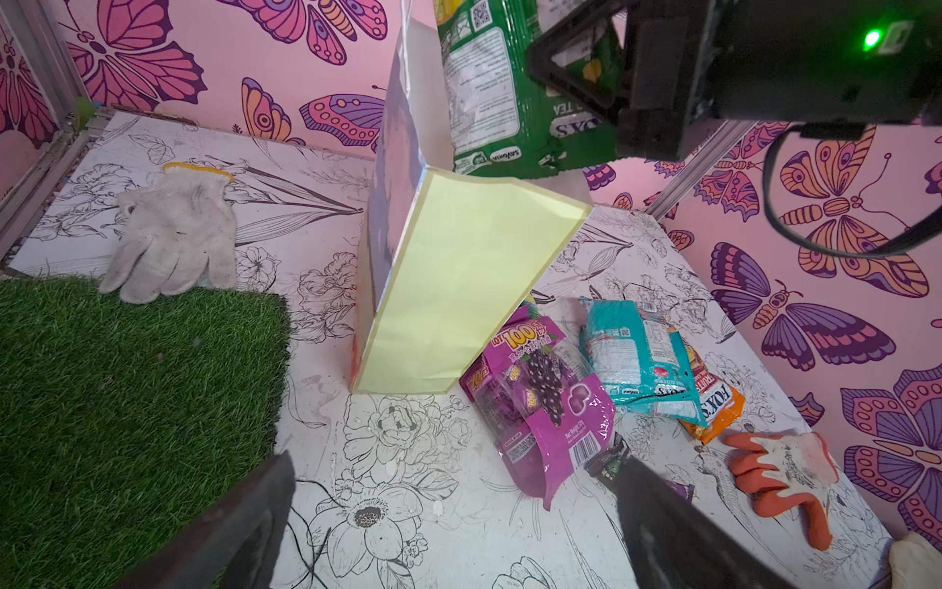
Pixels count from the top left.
Question: Which of the two, the green packet at <499, 87> or the paper bag at <459, 285>, is farther from the gripper's fingertips right now?
Answer: The green packet.

Question: Which is positioned farther from the gripper's fingertips, the purple grape pouch at <540, 403> or the teal packet at <636, 352>?
Answer: The teal packet.

